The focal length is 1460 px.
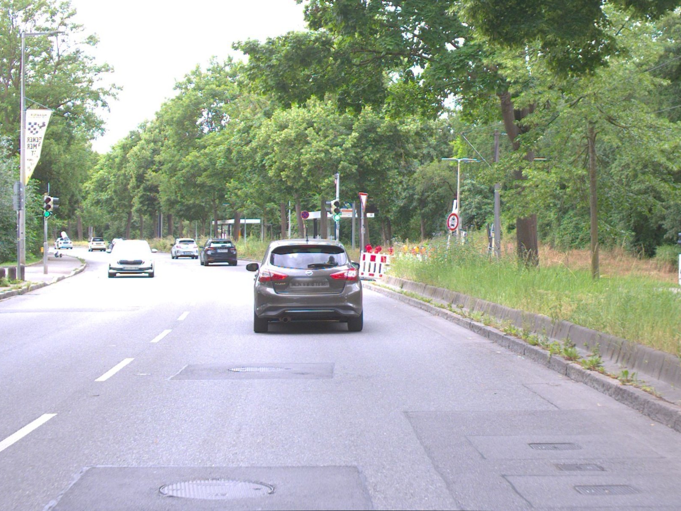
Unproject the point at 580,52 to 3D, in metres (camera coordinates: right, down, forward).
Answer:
(3.00, -2.52, 18.16)

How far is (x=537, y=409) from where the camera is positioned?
13171mm

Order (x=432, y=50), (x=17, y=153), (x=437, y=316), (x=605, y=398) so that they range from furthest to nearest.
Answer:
1. (x=17, y=153)
2. (x=432, y=50)
3. (x=437, y=316)
4. (x=605, y=398)

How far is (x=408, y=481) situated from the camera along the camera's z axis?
922 cm

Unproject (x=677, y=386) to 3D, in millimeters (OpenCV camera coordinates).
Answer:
(3073, 1182, 13248)

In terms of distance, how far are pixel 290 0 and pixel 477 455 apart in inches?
1054

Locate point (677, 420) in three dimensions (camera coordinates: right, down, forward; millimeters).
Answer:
(2696, 1316, 11649)

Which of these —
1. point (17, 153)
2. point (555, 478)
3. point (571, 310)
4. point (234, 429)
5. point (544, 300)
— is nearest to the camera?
point (555, 478)

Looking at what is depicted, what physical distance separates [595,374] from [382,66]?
20.8 metres

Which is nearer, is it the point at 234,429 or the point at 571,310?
the point at 234,429

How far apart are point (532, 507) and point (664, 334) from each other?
6.73 metres

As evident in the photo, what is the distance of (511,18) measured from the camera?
18037 millimetres

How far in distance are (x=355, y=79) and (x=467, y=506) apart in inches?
1024

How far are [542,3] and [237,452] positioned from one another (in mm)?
9610

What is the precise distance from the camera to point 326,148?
61839 millimetres

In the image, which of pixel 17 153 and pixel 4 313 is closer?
pixel 4 313

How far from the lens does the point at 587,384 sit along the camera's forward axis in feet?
50.1

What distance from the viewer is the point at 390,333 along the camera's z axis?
23.8 m

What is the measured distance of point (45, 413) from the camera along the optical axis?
42.4ft

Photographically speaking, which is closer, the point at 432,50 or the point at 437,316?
the point at 437,316

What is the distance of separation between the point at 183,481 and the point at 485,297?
1758 cm

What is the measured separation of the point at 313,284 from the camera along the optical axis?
22.5 meters

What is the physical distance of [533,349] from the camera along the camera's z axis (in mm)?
18825
